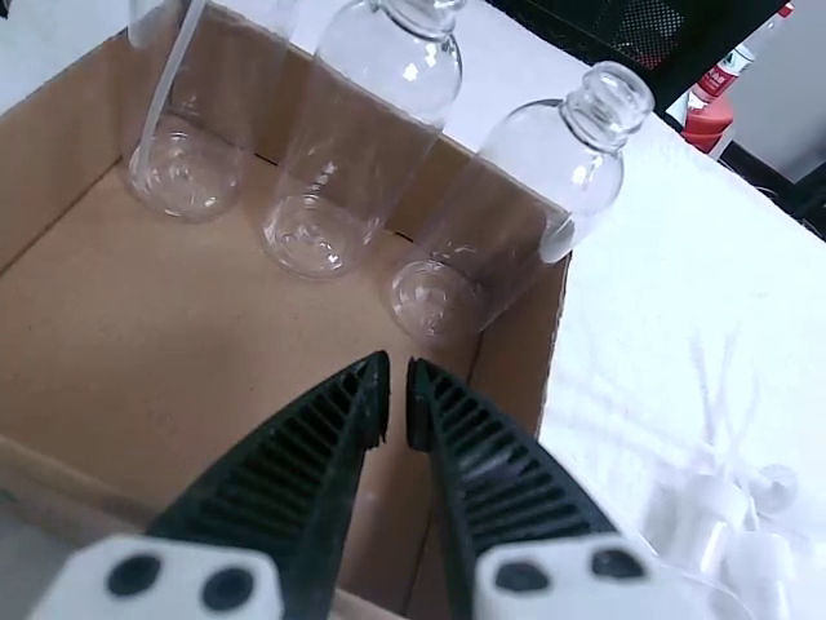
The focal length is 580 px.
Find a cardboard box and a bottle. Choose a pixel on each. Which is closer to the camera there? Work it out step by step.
Cardboard box: pixel (156, 336), depth ≈ 19.7 cm
Bottle: pixel (385, 78), depth ≈ 16.2 cm
Depths: 16.2 < 19.7
Answer: bottle
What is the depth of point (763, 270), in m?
0.393
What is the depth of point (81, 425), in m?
0.174
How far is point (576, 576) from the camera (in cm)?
7.6
